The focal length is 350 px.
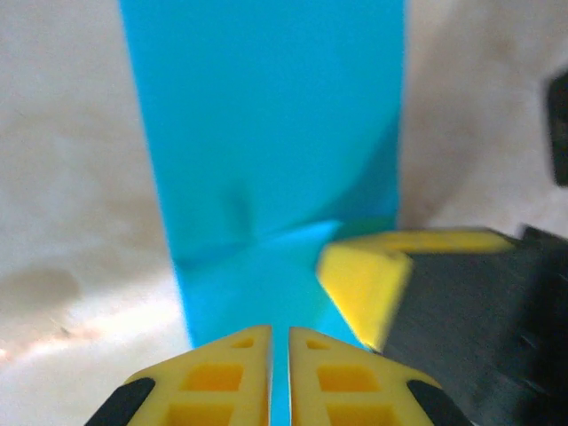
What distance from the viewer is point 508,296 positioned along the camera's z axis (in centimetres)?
9.7

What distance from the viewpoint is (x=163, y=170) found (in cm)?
10.2

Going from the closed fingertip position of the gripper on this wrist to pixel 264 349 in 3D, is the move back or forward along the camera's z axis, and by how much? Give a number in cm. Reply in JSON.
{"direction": "back", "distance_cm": 1.8}

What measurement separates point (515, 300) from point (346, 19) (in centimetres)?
10.3

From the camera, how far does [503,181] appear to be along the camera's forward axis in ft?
0.625

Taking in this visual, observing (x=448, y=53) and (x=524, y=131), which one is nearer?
(x=448, y=53)

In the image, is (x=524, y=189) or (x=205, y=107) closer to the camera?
(x=205, y=107)

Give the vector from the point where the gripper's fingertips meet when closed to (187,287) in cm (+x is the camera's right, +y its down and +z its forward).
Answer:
(-3.1, -1.0, 2.3)

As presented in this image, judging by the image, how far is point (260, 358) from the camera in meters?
0.072

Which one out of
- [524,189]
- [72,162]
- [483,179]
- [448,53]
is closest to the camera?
[72,162]

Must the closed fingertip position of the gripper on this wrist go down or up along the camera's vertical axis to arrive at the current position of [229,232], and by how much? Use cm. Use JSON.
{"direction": "up", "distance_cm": 2.9}

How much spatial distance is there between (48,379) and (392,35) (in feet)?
0.533

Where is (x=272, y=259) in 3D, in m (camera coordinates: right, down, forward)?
(-0.002, 0.016, 0.130)

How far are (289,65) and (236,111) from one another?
0.94 inches

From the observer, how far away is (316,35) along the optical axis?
11.4cm

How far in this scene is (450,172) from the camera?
0.166m

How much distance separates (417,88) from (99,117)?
119mm

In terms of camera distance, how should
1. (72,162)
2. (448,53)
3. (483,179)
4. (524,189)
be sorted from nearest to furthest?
(72,162) → (448,53) → (483,179) → (524,189)

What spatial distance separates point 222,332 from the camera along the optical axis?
0.420ft

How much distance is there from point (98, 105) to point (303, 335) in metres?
0.078

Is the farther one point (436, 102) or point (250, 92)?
point (436, 102)

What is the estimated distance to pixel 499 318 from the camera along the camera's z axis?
98mm

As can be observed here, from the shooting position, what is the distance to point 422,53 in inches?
5.44

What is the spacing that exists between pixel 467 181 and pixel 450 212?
0.058ft

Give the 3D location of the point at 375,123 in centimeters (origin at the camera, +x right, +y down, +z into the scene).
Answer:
(3.8, -3.6, 13.6)

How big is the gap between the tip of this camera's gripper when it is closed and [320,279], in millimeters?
49

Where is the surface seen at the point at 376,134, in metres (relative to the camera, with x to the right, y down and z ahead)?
(0.039, -0.032, 0.138)
